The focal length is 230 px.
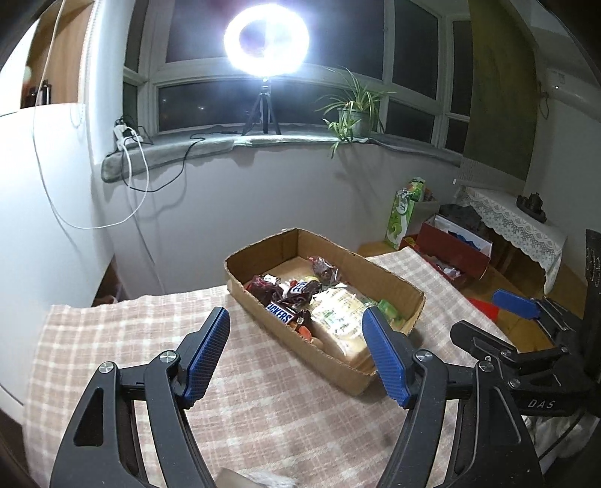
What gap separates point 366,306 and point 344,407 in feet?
0.441

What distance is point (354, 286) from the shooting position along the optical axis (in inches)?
14.74

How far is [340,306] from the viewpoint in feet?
0.952

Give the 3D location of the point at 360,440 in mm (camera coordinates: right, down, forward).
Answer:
(67, 199, 174)

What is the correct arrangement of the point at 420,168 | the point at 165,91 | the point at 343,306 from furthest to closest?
the point at 165,91, the point at 420,168, the point at 343,306

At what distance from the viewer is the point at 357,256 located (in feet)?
1.171

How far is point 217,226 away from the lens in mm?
714

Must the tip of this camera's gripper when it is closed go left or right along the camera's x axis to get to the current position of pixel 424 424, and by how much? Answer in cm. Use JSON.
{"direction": "right", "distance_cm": 3.7}

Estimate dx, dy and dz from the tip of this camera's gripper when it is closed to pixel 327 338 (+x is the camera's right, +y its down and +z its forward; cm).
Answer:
(3.7, 7.0, 12.7)

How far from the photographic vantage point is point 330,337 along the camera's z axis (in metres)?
0.258

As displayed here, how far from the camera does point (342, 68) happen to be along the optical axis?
1.176m

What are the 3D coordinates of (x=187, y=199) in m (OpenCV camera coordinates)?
(-0.331, -0.154, 0.636)

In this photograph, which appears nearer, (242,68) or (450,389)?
(450,389)

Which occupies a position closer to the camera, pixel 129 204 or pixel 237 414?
pixel 237 414

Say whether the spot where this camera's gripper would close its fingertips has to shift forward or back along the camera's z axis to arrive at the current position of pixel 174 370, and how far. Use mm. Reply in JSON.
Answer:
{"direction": "back", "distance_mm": 61}

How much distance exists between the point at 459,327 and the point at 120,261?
89.4cm

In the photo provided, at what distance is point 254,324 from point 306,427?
16.1 centimetres

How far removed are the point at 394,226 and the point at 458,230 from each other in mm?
296

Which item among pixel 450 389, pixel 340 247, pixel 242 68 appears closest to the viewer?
pixel 450 389

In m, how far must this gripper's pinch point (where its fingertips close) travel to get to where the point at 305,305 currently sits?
0.176

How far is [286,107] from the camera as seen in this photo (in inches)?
48.85

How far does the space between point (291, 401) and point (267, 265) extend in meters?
0.236

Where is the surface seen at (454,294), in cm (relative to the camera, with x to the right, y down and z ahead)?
(30.8, 8.7, 36.9)

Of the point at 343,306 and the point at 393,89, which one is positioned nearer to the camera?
the point at 343,306

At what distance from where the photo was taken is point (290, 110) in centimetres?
125.8

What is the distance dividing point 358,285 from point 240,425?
0.897 ft

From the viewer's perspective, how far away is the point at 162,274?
2.387 ft
